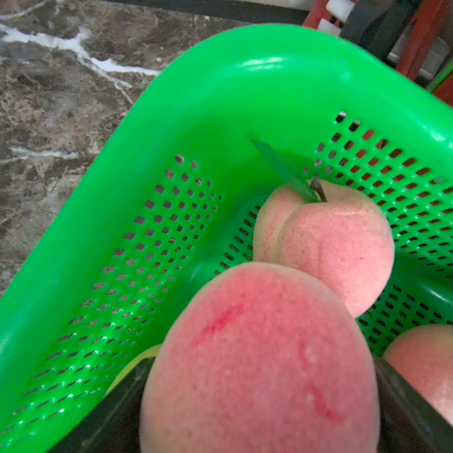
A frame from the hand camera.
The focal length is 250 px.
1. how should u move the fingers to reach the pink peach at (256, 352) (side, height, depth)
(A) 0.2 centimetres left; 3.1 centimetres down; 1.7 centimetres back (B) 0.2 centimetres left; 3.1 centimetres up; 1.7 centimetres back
B
